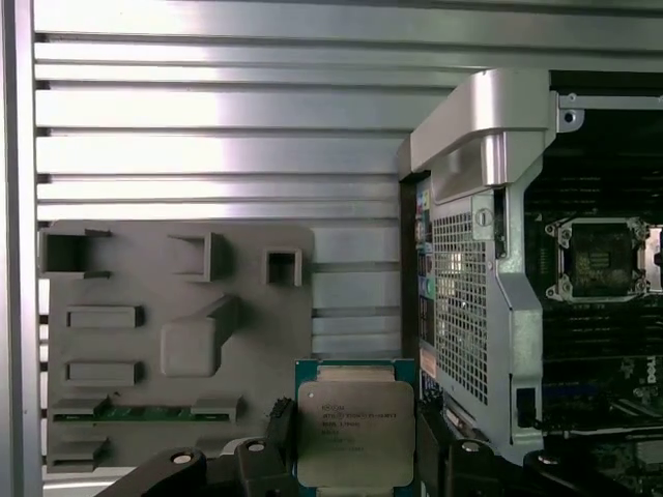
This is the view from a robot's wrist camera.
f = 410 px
Question: Measure the spot at 107,81 to the cpu at 355,431, straight line. Round it.
Answer: roughly 35 centimeters

Question: Tell me the distance between the camera and the spot at 135,70. Round it.
Answer: roughly 35 centimeters

Question: Give me the depth of the cpu at 355,431. Round it.
Answer: roughly 15 centimeters

Question: Looking at this photo, would you say the spot at 371,168 is nearer to the camera than the spot at 559,481? (yes/no)
Answer: no

Question: What's the distance from my viewpoint to the spot at 498,216? Round it.
Answer: roughly 22 centimeters

Question: Tell me how far into the scene the spot at 542,18 sits, measured from the camera. Round it.
Answer: roughly 38 centimeters

